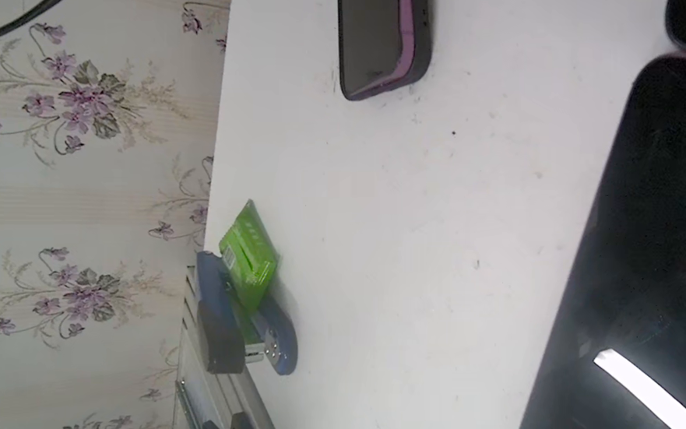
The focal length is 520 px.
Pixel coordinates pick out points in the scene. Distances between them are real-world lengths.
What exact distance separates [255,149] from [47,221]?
265mm

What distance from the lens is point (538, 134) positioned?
0.197m

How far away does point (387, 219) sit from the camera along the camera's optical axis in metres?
0.285

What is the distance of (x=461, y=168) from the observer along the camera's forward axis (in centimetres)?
23.4

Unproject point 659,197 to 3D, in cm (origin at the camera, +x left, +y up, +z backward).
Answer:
(-9.6, 0.5, -15.0)

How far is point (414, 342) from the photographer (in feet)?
0.867

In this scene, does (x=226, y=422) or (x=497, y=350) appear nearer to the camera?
(x=497, y=350)

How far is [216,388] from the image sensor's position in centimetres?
56.4

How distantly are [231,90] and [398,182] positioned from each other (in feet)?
0.888

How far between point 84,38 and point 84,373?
37.0 cm

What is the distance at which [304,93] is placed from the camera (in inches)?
14.71

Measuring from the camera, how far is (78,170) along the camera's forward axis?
56.8cm

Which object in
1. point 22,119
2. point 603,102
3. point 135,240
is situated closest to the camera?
point 603,102

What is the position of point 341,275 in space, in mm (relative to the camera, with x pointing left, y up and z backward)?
(-1, -37, -330)

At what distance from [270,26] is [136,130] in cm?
22.4

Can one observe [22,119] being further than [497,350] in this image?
Yes

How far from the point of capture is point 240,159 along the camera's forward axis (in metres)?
0.484

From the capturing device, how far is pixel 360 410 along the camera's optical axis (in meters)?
0.311

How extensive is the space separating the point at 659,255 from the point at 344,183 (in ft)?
0.667

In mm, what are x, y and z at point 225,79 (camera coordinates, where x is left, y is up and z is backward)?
(105, 114, -514)

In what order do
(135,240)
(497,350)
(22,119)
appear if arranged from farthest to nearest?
(135,240), (22,119), (497,350)

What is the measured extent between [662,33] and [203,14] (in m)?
0.480

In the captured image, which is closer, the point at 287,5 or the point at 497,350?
the point at 497,350
